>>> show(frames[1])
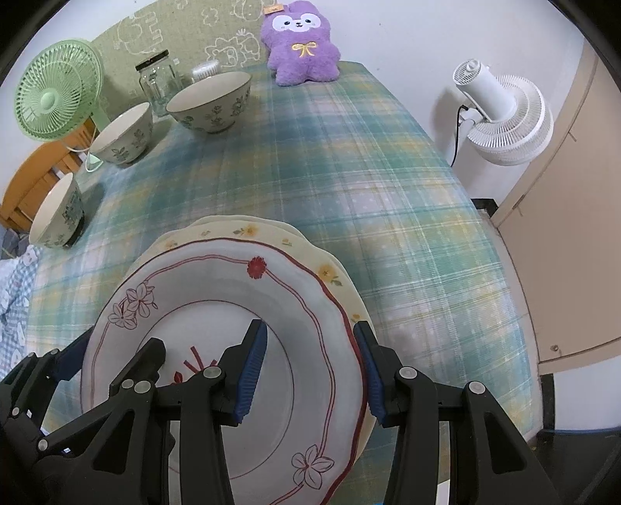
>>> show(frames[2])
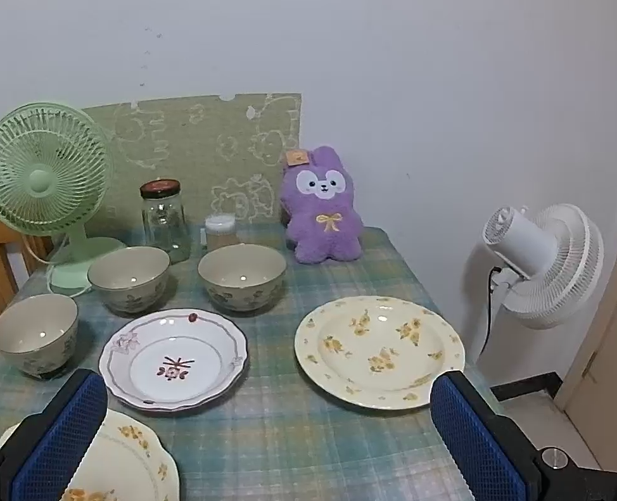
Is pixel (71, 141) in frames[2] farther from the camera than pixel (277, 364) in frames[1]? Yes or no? yes
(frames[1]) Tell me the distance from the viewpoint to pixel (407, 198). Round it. 21 centimetres
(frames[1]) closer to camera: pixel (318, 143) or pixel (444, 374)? pixel (444, 374)
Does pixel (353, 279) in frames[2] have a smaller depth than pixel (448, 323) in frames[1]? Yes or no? no
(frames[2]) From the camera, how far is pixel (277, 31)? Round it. 64 centimetres
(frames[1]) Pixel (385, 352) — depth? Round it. 9 centimetres
